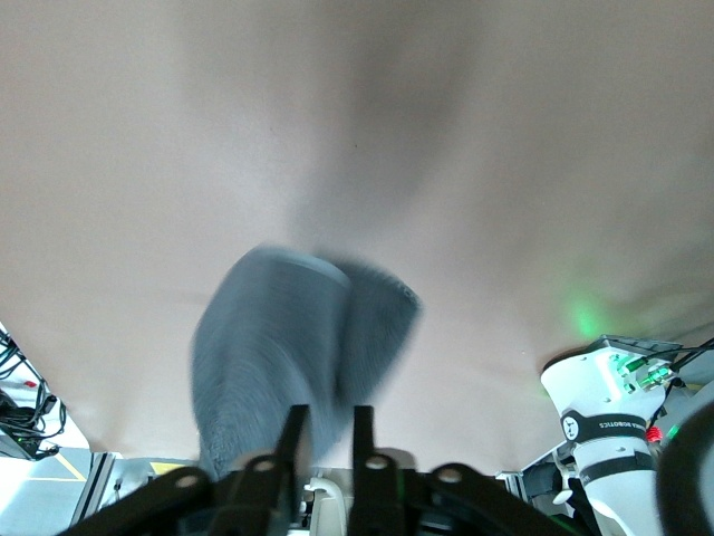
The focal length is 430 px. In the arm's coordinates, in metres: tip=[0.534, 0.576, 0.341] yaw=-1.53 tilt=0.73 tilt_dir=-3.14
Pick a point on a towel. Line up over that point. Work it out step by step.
Towel: pixel (298, 328)
Going straight down, the gripper lands at: (354, 59)
Gap right in the image ~ -0.023 m
Gap up in the image ~ -0.030 m
Image right, in the arm's axes = (cos(yaw), sin(yaw)) = (cos(-1.53), sin(-1.53)) = (0.041, -0.999)
Image up, in the arm's axes = (-sin(yaw), cos(yaw)) = (0.999, 0.041)
Move = gap right * image right + gap up * image up = -0.023 * (0.041, -0.999) + (-0.030) * (0.999, 0.041) = (-0.031, 0.022) m
New position = tip + move = (0.534, 0.576) + (-0.031, 0.022) = (0.503, 0.598) m
Distance to move = sqrt((-0.031)**2 + 0.022**2) = 0.038 m
Already lined up (within 0.02 m)? 0.038 >= 0.02, so no
